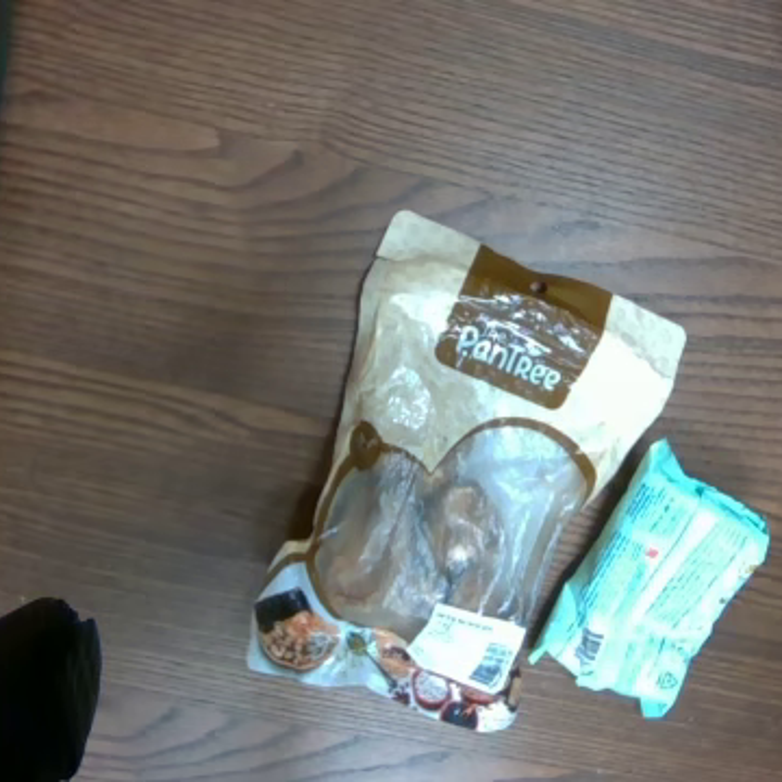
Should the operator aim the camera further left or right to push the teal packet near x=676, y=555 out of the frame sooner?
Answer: left
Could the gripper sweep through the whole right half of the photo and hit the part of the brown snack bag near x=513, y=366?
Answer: yes
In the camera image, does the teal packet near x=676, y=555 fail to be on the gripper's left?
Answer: yes
